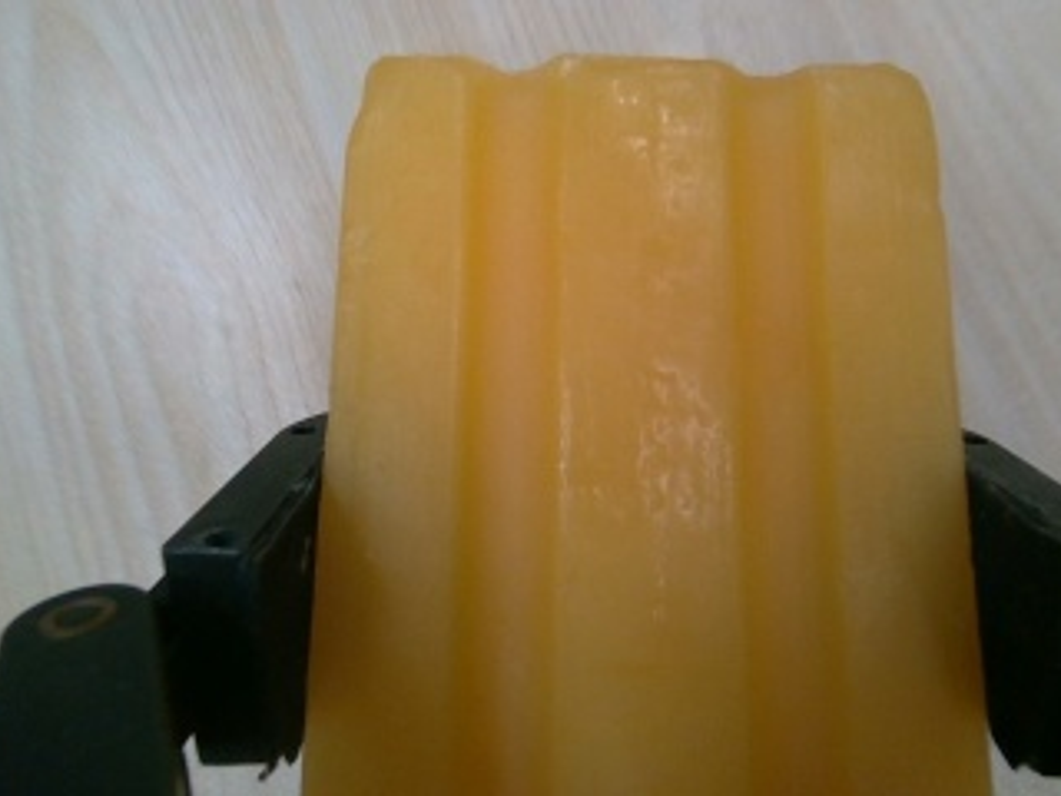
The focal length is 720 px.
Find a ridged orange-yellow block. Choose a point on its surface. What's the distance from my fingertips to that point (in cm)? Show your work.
Where the fingertips would meet: at (609, 439), depth ≈ 11.2 cm
Ridged orange-yellow block: at (644, 598), depth ≈ 7.3 cm
Ahead = object depth - fingertip depth = 7.3 - 11.2 = -3.9 cm
Right of the fingertips ≈ 0.0 cm
Down from the fingertips ≈ 1.4 cm
Total distance = √(ahead² + right² + down²) = √((-3.9)² + 0.0² + 1.4²) = 4.1 cm
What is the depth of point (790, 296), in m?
0.080
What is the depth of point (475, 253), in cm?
8.0
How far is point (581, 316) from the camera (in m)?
0.078
